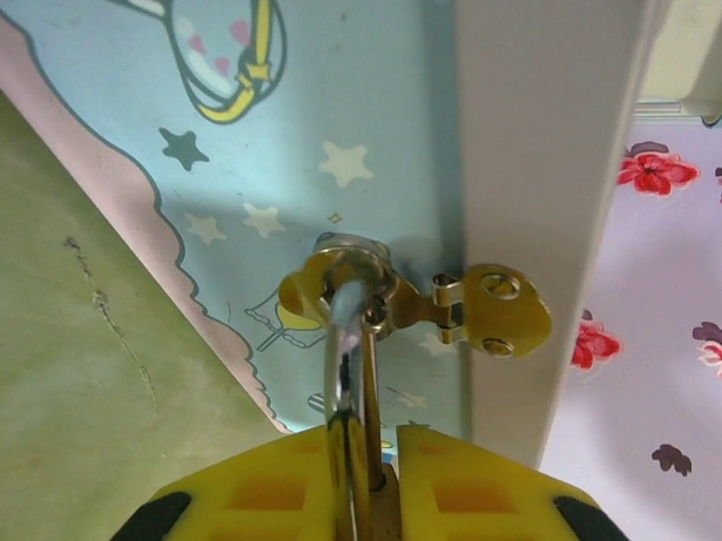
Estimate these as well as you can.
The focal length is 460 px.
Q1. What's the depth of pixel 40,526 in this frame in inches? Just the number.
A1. 3.1

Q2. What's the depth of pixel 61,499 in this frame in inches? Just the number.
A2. 3.2

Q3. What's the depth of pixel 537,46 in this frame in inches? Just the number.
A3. 1.8

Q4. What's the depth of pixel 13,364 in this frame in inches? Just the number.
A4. 2.8

